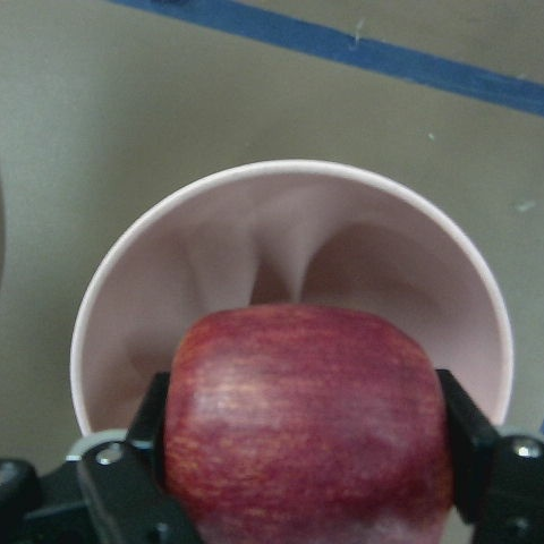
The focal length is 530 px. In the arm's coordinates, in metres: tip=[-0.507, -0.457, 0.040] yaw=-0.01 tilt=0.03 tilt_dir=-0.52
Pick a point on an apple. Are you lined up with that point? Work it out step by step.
Apple: pixel (305, 391)
Going straight down, the gripper lands at: (300, 398)
Offset right in the picture ≈ -0.001 m
Offset up in the picture ≈ 0.019 m
Picture right, in the arm's axes = (cos(yaw), sin(yaw)) = (cos(-0.01), sin(-0.01)) = (1.000, -0.010)
Picture up, in the arm's axes = (-sin(yaw), cos(yaw)) = (0.010, 1.000)
Move = offset right × picture right + offset up × picture up = -0.001 × (1.000, -0.010) + 0.019 × (0.010, 1.000) = (-0.001, 0.019) m
Target = tip + move = (-0.507, -0.457) + (-0.001, 0.019) = (-0.508, -0.438) m
Length of the move = √((-0.001)² + 0.019²) = 0.019 m
Lined up (within 0.02 m)? 0.019 < 0.02, so yes
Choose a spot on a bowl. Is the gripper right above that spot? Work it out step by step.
Bowl: pixel (230, 244)
Going straight down, the gripper lands at: (300, 398)
Offset right in the picture ≈ -0.021 m
Offset up in the picture ≈ 0.041 m
Picture right, in the arm's axes = (cos(yaw), sin(yaw)) = (cos(-0.01), sin(-0.01)) = (1.000, -0.010)
Picture up, in the arm's axes = (-sin(yaw), cos(yaw)) = (0.010, 1.000)
Move = offset right × picture right + offset up × picture up = -0.021 × (1.000, -0.010) + 0.041 × (0.010, 1.000) = (-0.021, 0.041) m
Target = tip + move = (-0.507, -0.457) + (-0.021, 0.041) = (-0.528, -0.416) m
Length of the move = √((-0.021)² + 0.041²) = 0.046 m
Lined up (within 0.02 m)? 0.046 ≥ 0.02, so no
